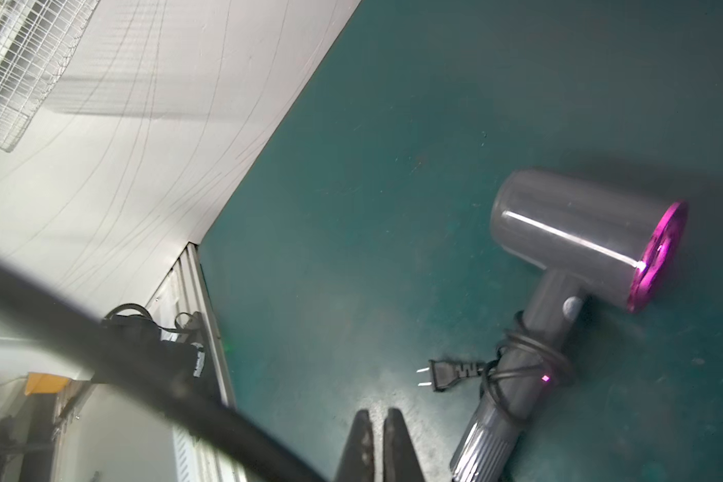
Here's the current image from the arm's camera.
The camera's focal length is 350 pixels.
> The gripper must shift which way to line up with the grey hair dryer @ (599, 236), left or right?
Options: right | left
right
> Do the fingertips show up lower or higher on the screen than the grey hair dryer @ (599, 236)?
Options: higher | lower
lower
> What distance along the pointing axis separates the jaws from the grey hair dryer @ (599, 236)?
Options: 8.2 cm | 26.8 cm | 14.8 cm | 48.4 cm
14.8 cm
